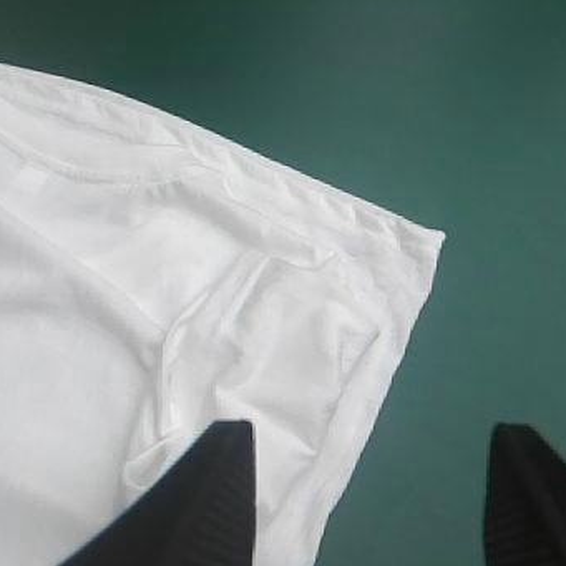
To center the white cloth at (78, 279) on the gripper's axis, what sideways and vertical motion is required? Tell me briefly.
Shift 15.7cm to the left and 9.1cm down.
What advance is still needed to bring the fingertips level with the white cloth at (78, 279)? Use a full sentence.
To be level with the white cloth at (78, 279), the gripper must still advance 31.0cm.
